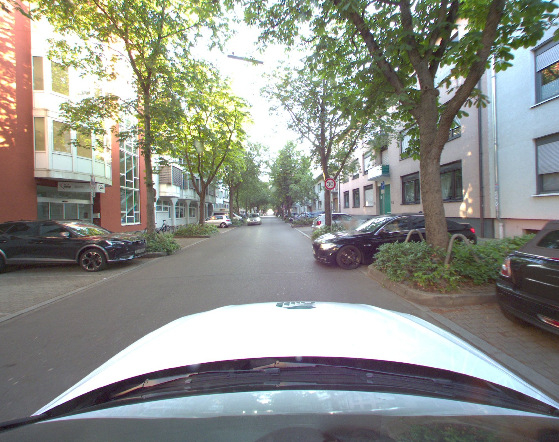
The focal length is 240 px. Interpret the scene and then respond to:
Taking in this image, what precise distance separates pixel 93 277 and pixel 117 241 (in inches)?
48.9

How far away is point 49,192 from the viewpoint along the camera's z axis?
15.8 meters

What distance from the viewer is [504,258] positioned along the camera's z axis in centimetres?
294

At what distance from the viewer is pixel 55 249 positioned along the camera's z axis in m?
7.41

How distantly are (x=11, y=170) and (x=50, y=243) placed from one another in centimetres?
656

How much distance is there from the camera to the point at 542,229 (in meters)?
2.76

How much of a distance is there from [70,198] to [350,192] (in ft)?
78.0

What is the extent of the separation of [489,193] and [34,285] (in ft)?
49.3

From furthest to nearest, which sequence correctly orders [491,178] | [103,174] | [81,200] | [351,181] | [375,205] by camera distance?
[351,181] > [375,205] > [81,200] > [103,174] > [491,178]

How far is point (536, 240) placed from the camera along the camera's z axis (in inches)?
110

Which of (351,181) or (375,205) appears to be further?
(351,181)

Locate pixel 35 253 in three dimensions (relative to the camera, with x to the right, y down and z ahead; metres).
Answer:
(-7.10, 0.93, 7.48)

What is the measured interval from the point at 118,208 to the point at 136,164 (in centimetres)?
725

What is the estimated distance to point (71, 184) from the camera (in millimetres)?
13405

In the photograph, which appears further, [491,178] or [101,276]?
[491,178]

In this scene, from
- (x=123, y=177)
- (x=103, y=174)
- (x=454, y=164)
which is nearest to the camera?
(x=454, y=164)

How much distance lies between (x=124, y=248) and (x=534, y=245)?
30.6 feet

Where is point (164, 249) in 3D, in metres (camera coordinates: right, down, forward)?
(-4.60, 1.13, 9.97)

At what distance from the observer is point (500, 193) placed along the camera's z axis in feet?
28.8

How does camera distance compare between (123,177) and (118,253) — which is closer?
(118,253)

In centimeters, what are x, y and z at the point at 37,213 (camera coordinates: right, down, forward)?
(-1143, -38, 1203)

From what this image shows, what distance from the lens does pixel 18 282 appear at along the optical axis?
253 inches

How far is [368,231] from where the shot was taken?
6.55 m
